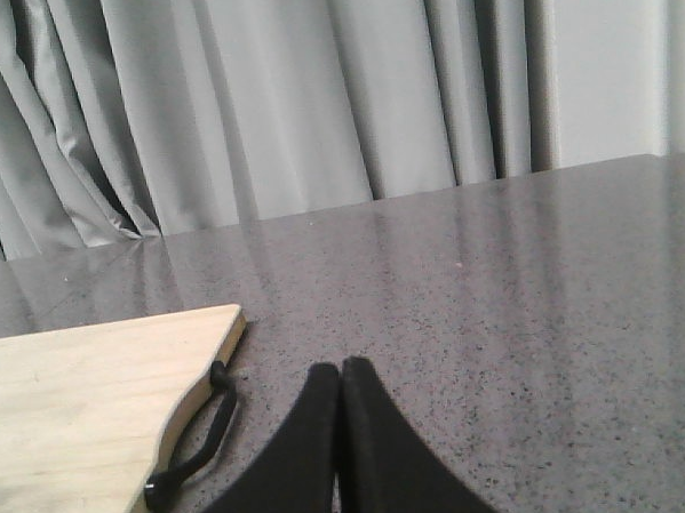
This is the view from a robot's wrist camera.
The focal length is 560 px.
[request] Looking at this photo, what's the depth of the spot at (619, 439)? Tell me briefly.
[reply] The estimated depth of the spot at (619, 439) from the camera is 25 centimeters.
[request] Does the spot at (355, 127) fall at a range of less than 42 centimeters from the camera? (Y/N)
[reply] N
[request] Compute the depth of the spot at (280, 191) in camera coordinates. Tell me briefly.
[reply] The spot at (280, 191) lies at roughly 76 centimeters from the camera.
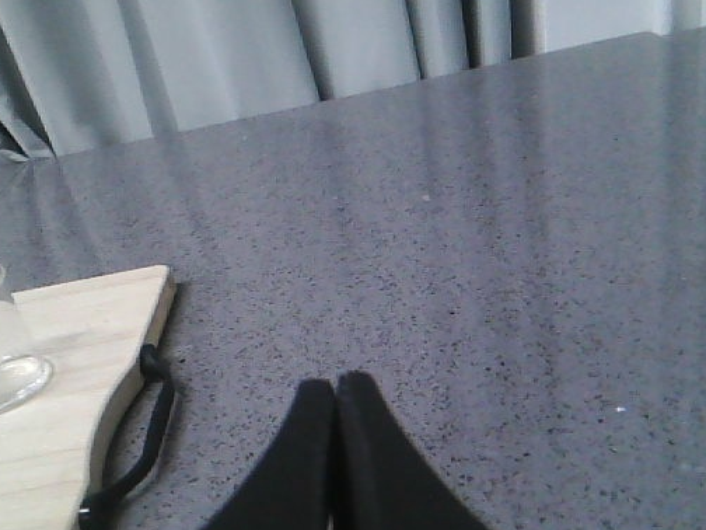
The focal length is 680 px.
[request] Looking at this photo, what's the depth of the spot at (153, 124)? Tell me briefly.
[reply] The estimated depth of the spot at (153, 124) from the camera is 75 centimeters.
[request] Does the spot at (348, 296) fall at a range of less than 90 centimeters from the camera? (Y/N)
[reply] Y
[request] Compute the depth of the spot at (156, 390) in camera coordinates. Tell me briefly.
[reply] The spot at (156, 390) lies at roughly 36 centimeters from the camera.
